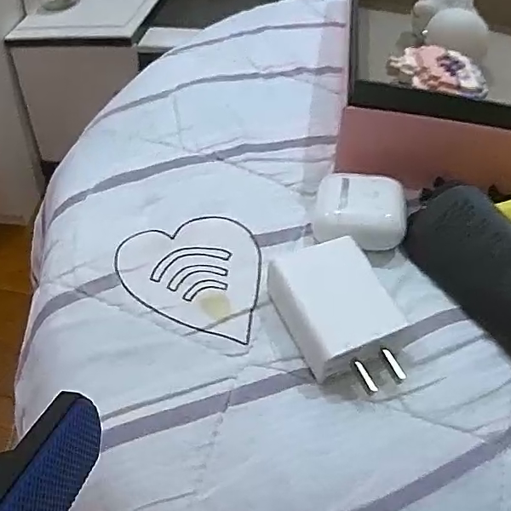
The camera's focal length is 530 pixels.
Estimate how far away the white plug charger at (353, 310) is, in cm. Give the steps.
Real size ≈ 4.1 cm
Edges: (296, 343), (386, 292)
Size in pixels = √((386 - 296)² + (343 - 292)²) = 103 px
Depth = focal length · real size / size in pixels = 530 · 4.1 / 103 = 21.1 cm
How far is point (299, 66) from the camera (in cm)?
34.1
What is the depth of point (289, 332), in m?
0.210
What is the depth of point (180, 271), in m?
0.222
